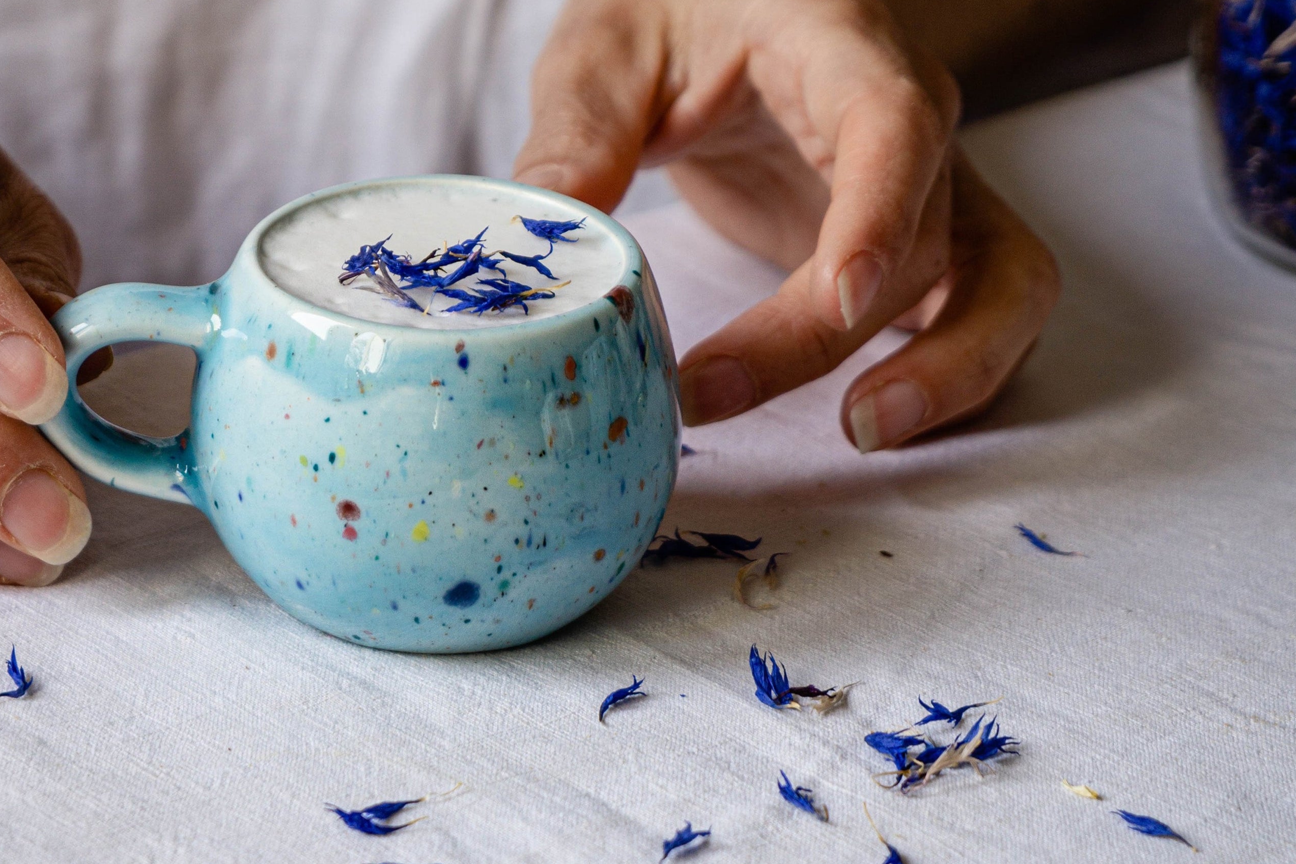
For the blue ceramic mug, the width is 10 cm.
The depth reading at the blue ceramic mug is 38 cm.
